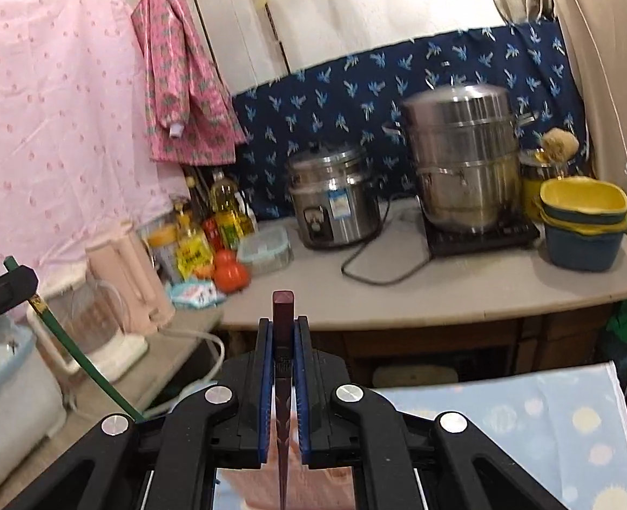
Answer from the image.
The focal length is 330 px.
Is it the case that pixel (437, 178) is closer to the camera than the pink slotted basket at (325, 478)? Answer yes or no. no
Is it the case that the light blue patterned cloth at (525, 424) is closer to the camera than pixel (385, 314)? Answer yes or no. yes
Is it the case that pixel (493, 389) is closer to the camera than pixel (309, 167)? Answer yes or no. yes
